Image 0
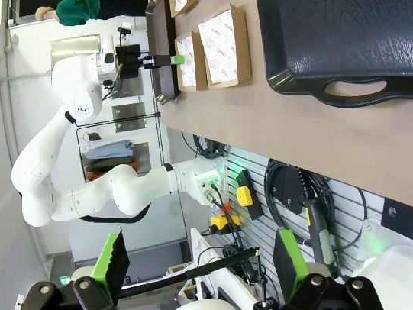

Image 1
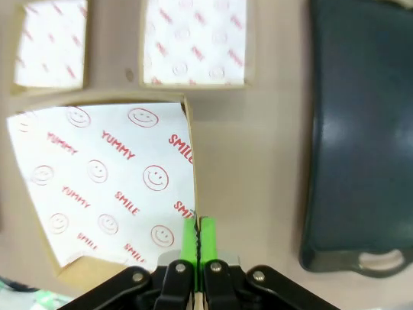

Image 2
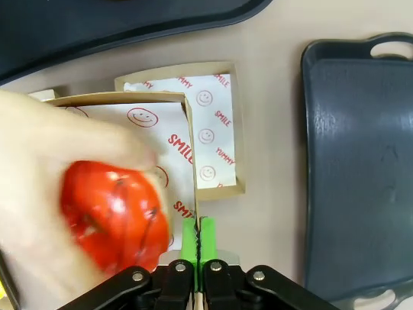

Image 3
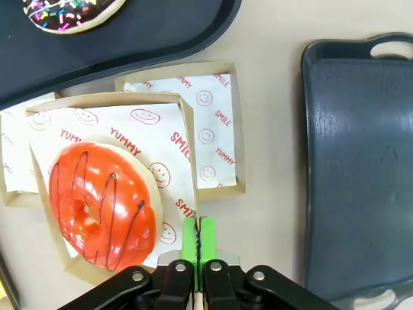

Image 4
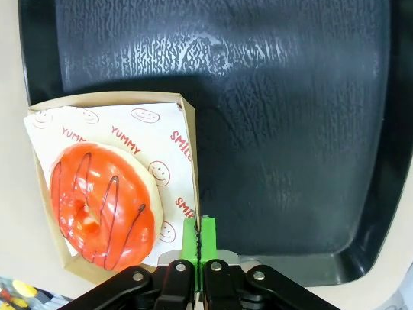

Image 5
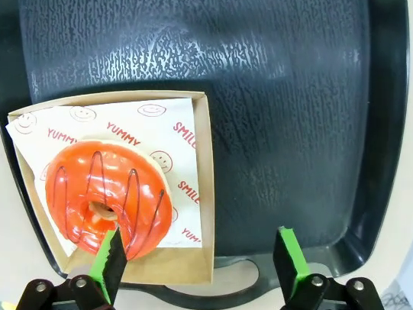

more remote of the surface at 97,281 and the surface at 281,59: the surface at 281,59
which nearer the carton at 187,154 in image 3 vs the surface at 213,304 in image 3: the surface at 213,304 in image 3
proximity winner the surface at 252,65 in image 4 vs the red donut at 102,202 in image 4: the red donut at 102,202 in image 4
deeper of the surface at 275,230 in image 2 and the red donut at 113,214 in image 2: the surface at 275,230 in image 2
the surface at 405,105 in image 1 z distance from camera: 31 centimetres
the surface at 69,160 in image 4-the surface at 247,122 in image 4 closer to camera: the surface at 69,160 in image 4
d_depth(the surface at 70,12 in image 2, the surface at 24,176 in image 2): 16 centimetres
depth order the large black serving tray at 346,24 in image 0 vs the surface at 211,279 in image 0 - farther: the surface at 211,279 in image 0
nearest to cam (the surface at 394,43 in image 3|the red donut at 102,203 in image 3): the red donut at 102,203 in image 3
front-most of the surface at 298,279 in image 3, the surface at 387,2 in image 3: the surface at 387,2 in image 3
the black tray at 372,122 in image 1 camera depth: 31 centimetres
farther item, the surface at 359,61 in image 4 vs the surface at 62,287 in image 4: the surface at 62,287 in image 4
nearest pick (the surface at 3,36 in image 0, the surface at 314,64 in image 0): the surface at 314,64 in image 0
